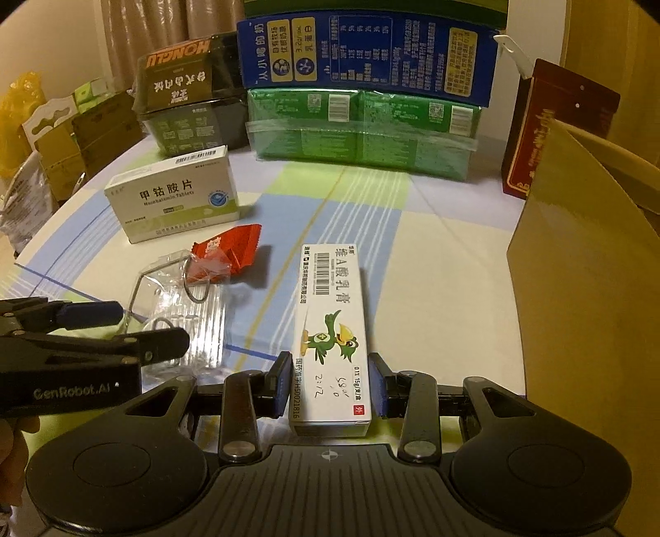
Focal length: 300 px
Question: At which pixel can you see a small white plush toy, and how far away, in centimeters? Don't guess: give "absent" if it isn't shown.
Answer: absent

Question: Tell me whether point x=318, y=319 is closer to the camera than point x=252, y=420.
Answer: Nope

Question: At which pixel can you see a tan cardboard box, and how far away, in centimeters? Don't guess: give "absent" if it isn't shown.
Answer: x=586, y=264, 10.9 cm

